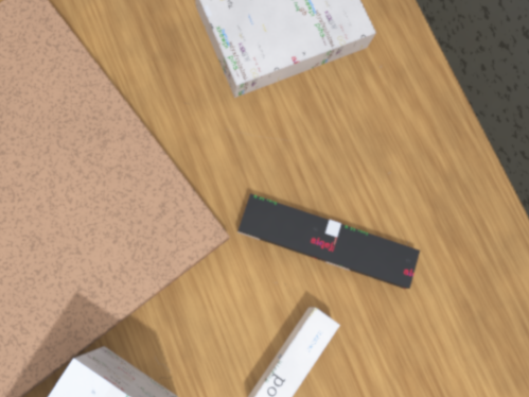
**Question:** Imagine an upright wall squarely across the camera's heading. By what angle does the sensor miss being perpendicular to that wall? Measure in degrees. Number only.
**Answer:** 11

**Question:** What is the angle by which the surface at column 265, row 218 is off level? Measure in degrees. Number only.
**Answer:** 0

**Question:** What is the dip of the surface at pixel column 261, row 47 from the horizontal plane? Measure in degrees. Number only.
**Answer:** 0

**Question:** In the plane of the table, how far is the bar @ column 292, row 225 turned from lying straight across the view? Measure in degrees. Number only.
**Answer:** 18

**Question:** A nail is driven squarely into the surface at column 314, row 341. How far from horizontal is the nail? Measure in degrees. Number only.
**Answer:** 90

